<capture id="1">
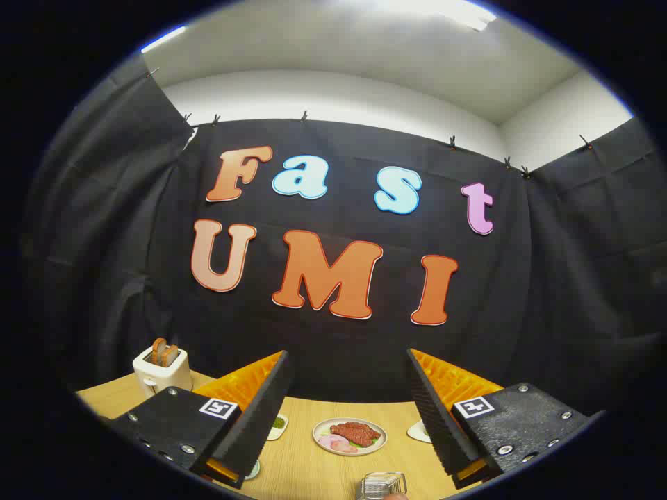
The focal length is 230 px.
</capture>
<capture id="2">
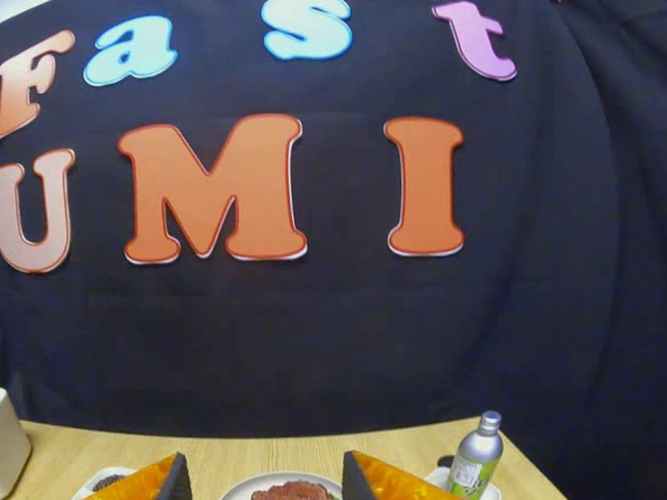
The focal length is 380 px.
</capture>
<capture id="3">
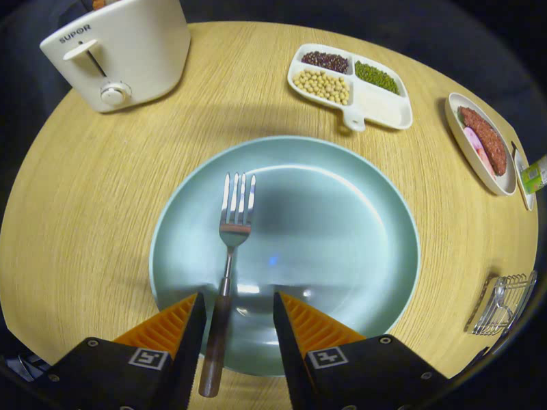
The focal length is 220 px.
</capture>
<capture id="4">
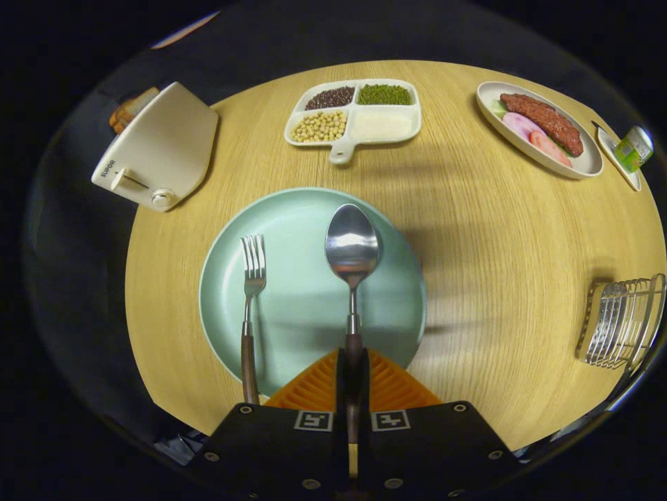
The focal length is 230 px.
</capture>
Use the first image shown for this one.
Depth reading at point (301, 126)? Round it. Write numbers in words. Forty-two inches
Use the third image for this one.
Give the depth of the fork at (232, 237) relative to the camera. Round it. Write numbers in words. Seven inches
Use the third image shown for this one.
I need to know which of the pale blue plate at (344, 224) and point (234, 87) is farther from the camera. Point (234, 87)
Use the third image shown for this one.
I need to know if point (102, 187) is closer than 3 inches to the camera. No
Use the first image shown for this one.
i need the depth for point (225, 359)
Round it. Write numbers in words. Thirty-one inches
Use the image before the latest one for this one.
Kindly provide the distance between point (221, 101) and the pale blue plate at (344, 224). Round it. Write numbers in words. Eight inches
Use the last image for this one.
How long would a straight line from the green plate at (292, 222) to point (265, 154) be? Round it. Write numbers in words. Six inches
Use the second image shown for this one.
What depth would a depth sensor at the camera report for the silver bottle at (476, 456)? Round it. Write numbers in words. Sixteen inches
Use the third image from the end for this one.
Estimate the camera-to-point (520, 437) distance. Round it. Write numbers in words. Thirty-four inches
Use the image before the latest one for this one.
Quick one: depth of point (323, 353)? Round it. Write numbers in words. Three inches
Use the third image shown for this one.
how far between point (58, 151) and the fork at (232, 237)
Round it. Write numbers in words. Eleven inches
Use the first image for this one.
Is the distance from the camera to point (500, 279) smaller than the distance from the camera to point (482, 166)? Yes
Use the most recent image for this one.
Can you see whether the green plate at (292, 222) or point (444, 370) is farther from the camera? The green plate at (292, 222)
